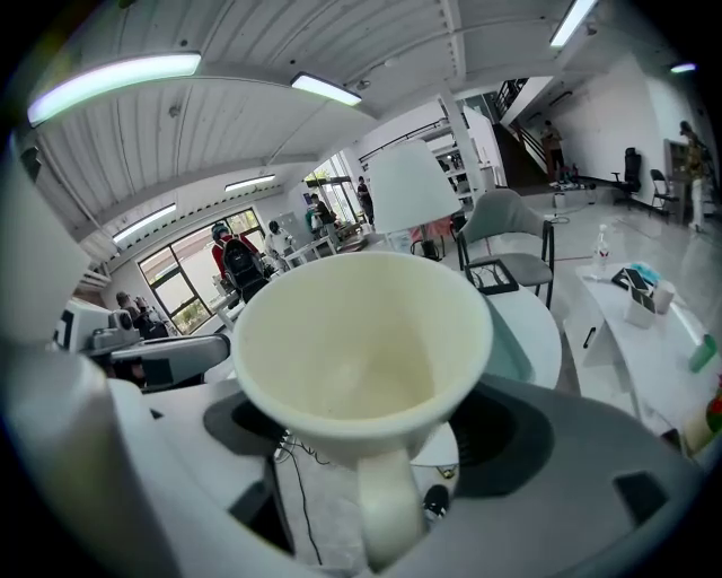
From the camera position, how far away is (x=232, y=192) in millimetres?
3225

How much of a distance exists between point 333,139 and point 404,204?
436.3cm

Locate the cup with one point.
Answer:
(362, 338)

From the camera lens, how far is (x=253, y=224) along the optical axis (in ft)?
13.401

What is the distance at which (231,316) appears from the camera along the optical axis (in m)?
1.591

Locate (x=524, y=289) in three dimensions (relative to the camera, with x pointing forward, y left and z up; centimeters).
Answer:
(30.1, -35.7, -0.4)

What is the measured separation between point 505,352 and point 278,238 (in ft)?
11.532

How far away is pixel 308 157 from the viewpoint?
3.397m

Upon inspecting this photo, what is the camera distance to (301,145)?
2.853 m

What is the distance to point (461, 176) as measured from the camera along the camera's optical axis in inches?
103.94

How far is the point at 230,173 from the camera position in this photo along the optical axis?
2263 mm

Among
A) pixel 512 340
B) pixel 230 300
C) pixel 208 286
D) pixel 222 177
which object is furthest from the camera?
pixel 208 286

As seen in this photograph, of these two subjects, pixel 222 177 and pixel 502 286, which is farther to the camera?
pixel 222 177

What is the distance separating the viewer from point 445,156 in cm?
259.8

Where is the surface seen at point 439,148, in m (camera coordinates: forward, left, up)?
(2.662, -1.468, 2.762)

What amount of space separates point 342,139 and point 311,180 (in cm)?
157.9

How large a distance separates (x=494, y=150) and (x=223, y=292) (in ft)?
20.570

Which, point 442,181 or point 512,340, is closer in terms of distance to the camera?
point 512,340
